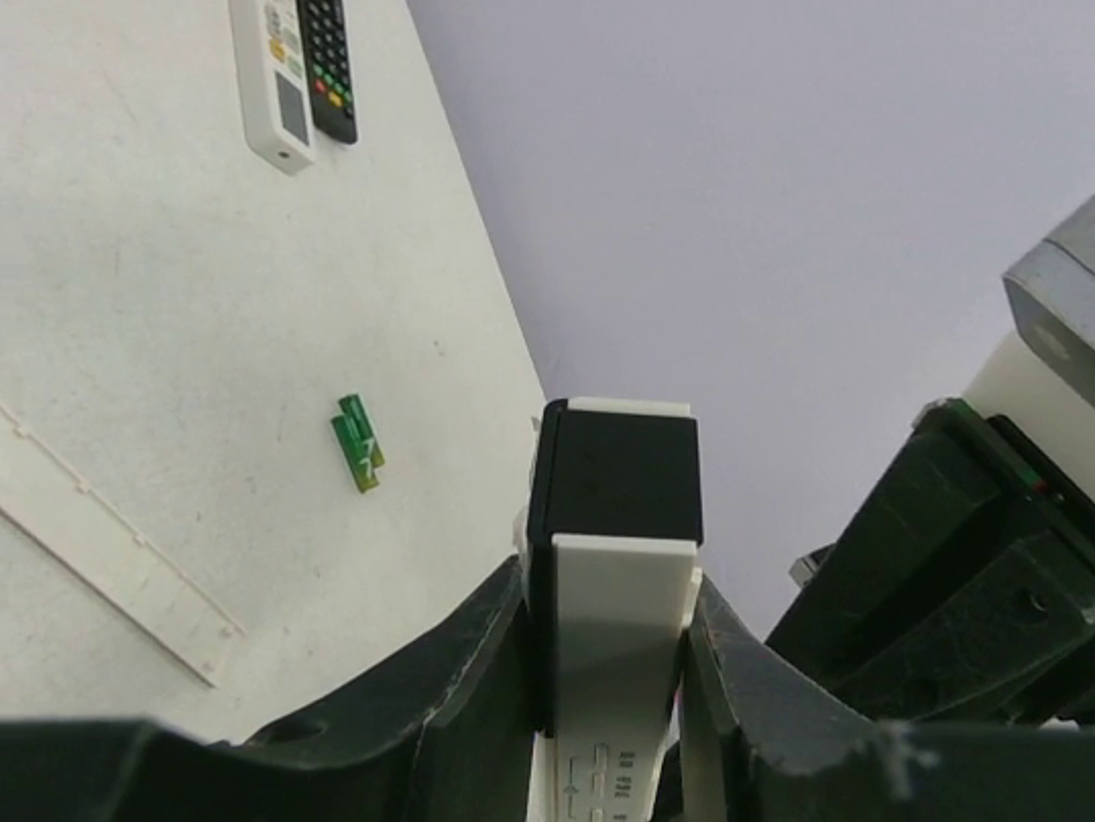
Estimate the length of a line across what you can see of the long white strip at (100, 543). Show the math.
Actual size ~ 2.6 cm
Edge pixels: (74, 572), (123, 520)
Apparent size = sqrt((123 - 74)**2 + (572 - 520)**2) = 71 px
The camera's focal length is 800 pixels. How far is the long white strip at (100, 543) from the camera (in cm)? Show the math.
Distance from the camera = focal length * actual size / apparent size = 800 * 2.6 / 71 = 29.3 cm
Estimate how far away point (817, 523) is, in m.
0.776
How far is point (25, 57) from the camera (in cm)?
30.8
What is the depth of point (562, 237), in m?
0.753
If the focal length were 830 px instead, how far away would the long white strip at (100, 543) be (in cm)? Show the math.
Distance from the camera = focal length * actual size / apparent size = 830 * 2.6 / 71 = 30.4 cm
